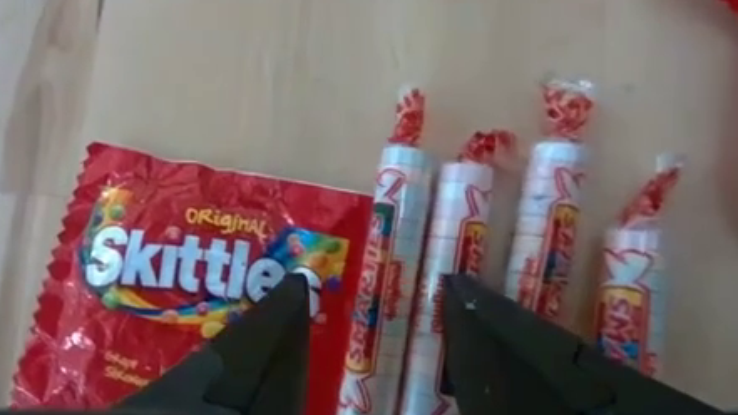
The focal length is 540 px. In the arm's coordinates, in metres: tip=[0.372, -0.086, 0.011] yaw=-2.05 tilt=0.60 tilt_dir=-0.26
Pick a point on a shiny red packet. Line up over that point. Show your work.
Shiny red packet: pixel (186, 233)
Where the gripper would land: (379, 298)
Gap right in the image ~ -0.044 m
Gap up in the image ~ 0.015 m
Image right, in the arm's axes = (cos(yaw), sin(yaw)) = (cos(-2.05), sin(-2.05)) = (-0.461, -0.887)
Image up, in the arm's axes = (-sin(yaw), cos(yaw)) = (0.887, -0.461)
Move = gap right * image right + gap up * image up = -0.044 * (-0.461, -0.887) + 0.015 * (0.887, -0.461) = (0.034, 0.032) m
Goal = tip + move = (0.372, -0.086) + (0.034, 0.032) = (0.406, -0.054) m
Length of the move = sqrt(0.034**2 + 0.032**2) = 0.047 m
Lined up already (within 0.02 m)? 0.047 >= 0.02, so no
